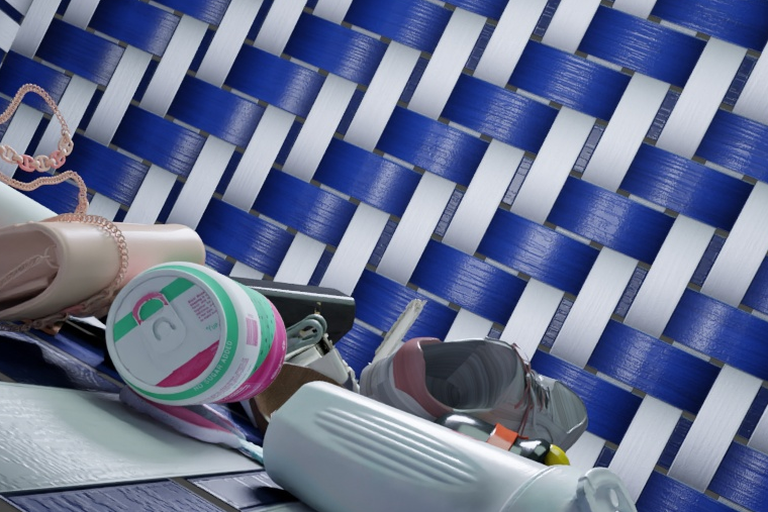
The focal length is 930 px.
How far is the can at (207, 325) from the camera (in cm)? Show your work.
Edges: (106, 334), (286, 334)
Actual size ~ 12.1 cm
Apparent size = 286 - 106 = 180 px
Distance = focal length * actual size / apparent size = 930 * 12.1 / 180 = 62.5 cm
